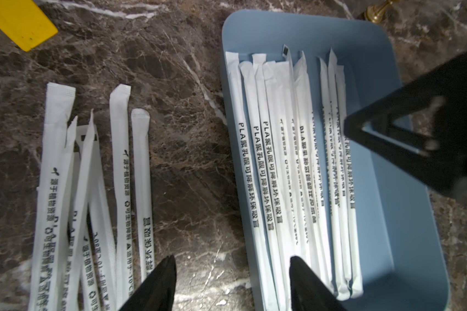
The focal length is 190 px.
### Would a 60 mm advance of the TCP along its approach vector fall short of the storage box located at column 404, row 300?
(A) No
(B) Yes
(A) No

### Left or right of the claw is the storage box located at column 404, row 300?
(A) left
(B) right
(B) right

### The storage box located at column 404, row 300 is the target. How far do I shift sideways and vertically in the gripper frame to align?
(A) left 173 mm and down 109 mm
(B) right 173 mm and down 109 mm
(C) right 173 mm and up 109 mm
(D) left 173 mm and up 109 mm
(B) right 173 mm and down 109 mm

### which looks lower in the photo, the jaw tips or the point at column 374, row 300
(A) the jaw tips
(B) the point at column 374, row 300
(B) the point at column 374, row 300

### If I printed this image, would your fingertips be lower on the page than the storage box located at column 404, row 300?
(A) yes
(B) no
(B) no

